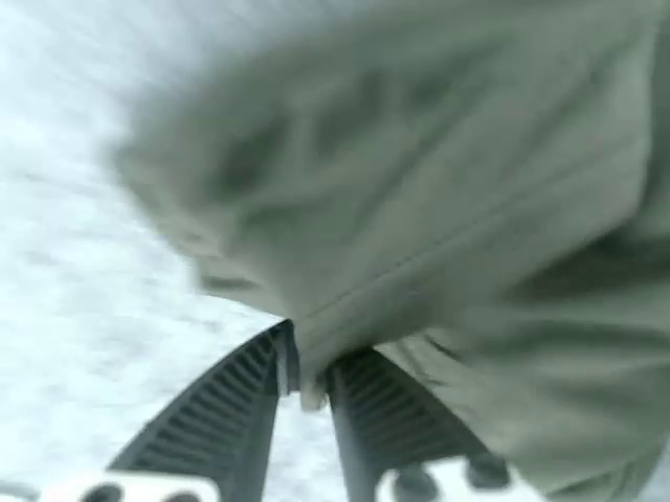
How much distance separates the camera from pixel (x=621, y=104)?
Answer:
0.133 meters
How much distance separates the camera from pixel (x=379, y=452)?
Answer:
0.087 meters
How much distance separates the camera from pixel (x=130, y=55)?
Answer:
0.151 meters
How much distance separates the camera from pixel (x=113, y=334)?
Answer:
0.183 meters
How much distance separates the camera from pixel (x=5, y=437)?
Answer:
0.207 meters
How much distance separates the camera from pixel (x=135, y=405)?
Answer:
0.193 meters
Give the 3D distance separating pixel (x=621, y=104) and pixel (x=130, y=55).
Answer:
0.148 meters
